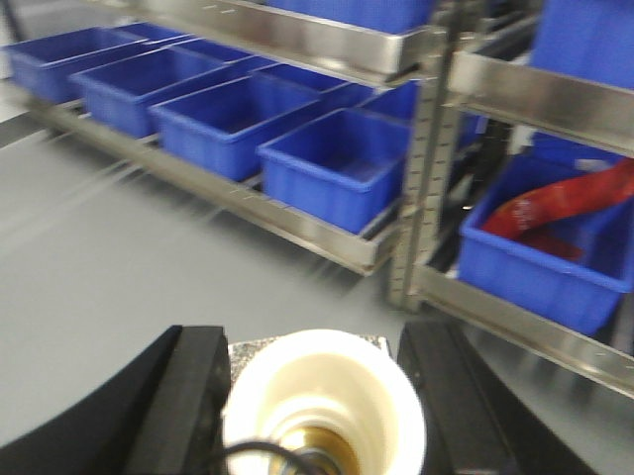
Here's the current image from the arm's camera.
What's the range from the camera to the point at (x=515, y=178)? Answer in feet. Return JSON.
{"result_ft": 5.0}
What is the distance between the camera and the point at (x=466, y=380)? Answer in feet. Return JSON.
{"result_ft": 0.3}
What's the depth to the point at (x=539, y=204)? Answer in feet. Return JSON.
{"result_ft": 4.6}
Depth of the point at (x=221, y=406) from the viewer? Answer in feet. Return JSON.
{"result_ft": 0.4}
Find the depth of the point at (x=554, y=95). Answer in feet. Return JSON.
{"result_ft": 3.0}
